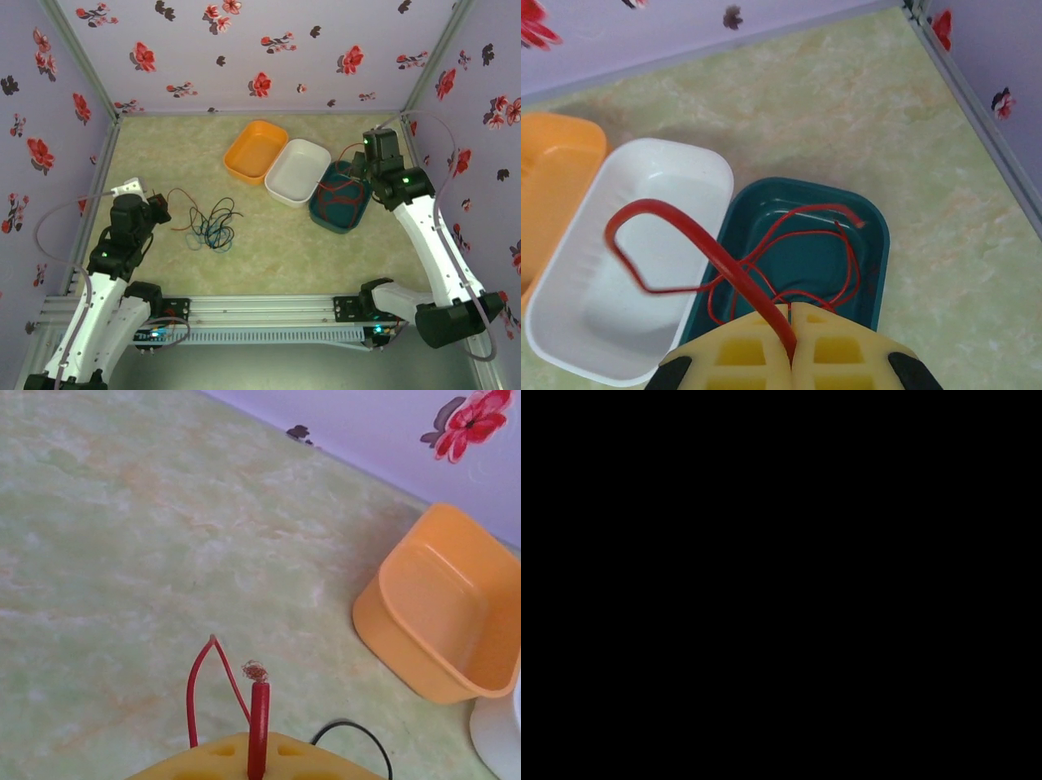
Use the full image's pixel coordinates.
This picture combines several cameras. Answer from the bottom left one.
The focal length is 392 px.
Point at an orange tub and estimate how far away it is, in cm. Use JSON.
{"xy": [440, 608], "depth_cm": 47.4}
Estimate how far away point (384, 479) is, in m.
0.616
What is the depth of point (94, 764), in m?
0.253
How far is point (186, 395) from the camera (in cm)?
49.9
